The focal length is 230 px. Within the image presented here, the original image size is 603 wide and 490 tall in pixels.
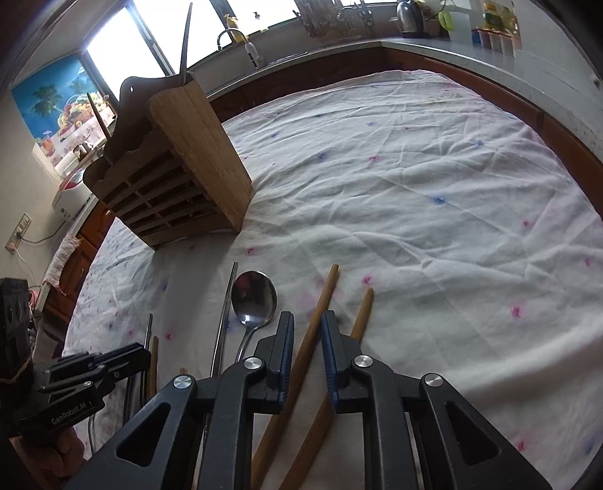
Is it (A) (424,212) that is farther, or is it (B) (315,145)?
(B) (315,145)

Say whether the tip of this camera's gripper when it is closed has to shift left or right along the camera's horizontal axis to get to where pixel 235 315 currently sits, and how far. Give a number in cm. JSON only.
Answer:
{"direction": "left", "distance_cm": 4.9}

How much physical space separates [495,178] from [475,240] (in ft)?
0.245

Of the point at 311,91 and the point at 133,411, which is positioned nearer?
the point at 133,411

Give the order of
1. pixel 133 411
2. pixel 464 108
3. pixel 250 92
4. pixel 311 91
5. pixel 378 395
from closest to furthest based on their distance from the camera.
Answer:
pixel 378 395, pixel 133 411, pixel 464 108, pixel 311 91, pixel 250 92

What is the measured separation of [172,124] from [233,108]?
44.02 inches

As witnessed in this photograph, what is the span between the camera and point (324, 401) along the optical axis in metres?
0.101

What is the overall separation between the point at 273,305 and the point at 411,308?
0.081 meters

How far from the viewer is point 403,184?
0.166 meters

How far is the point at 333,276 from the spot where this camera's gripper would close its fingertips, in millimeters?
33

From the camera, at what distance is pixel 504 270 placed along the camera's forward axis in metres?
0.101

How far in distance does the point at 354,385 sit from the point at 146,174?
0.204m

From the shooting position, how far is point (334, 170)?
0.206 metres

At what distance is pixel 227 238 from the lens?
202 mm

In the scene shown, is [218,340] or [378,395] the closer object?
[378,395]

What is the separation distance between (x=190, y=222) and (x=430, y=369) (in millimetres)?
220

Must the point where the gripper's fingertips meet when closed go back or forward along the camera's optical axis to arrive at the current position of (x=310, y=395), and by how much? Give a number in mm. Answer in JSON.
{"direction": "back", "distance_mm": 23}

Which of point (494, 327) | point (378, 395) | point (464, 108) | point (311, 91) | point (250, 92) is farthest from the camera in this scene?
point (250, 92)

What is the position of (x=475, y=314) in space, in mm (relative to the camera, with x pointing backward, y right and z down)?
(-97, 90, 30)

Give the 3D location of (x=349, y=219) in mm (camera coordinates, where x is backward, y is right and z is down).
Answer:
(-164, 32, -28)

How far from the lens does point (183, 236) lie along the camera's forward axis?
0.222 meters

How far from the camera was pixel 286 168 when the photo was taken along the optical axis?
23.5cm

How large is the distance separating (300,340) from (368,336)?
0.039 meters

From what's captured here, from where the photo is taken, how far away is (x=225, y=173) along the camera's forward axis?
0.187 meters

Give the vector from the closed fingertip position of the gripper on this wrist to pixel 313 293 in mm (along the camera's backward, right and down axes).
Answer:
(-12, 3, -15)

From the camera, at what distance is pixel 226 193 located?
7.41 inches

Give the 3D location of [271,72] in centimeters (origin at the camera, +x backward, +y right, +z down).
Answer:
(-82.1, -16.1, -87.1)
